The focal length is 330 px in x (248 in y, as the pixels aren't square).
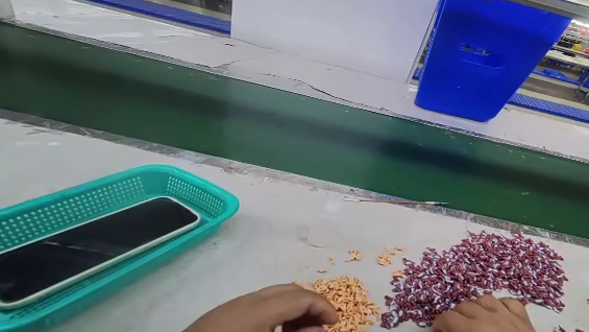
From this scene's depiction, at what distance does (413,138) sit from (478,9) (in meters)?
0.465

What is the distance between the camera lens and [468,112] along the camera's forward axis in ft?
2.924

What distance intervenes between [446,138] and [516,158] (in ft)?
0.653

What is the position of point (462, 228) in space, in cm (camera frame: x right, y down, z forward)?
(25.6, 13.7, 49.4)

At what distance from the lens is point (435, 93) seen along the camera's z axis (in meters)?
0.889

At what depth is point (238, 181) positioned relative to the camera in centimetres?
57.6

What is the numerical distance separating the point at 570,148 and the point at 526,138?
16.0 cm

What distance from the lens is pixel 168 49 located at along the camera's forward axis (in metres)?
1.069

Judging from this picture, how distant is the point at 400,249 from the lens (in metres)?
0.464

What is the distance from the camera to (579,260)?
44.0cm

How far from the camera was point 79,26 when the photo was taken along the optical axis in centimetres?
112.3

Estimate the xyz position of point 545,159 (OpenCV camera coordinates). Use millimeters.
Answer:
(661, -8, 746)

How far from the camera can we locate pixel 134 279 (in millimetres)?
442

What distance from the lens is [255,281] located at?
16.87 inches

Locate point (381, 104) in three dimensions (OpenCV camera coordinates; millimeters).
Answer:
(233, -226, 911)
